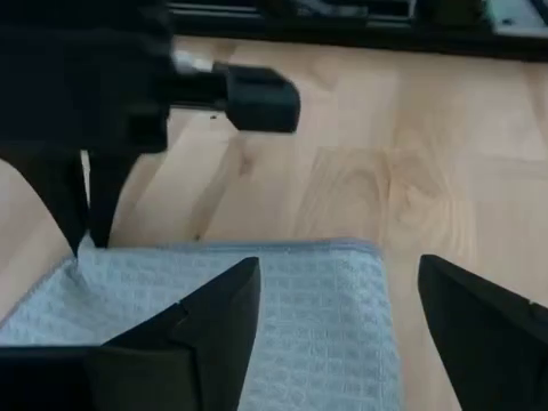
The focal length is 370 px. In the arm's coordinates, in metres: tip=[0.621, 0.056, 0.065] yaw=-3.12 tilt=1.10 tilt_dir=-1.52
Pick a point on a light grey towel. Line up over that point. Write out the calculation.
Light grey towel: at (325, 363)
Spot straight below the gripper: (334, 350)
Gap right in the image ≈ -0.004 m
Gap up in the image ≈ -0.006 m
Image right, in the arm's axes = (cos(yaw), sin(yaw)) = (cos(-3.12), sin(-3.12)) = (-1.000, -0.022)
Image up, in the arm's axes = (-sin(yaw), cos(yaw)) = (0.022, -1.000)
Move = gap right × image right + gap up × image up = -0.004 × (-1.000, -0.022) + (-0.006) × (0.022, -1.000) = (0.004, 0.006) m
Goal = tip + move = (0.621, 0.056) + (0.004, 0.006) = (0.625, 0.062) m
Distance to move = √(0.004² + 0.006²) = 0.007 m
Lined up before moving (within 0.02 m)? 0.007 < 0.02, so yes
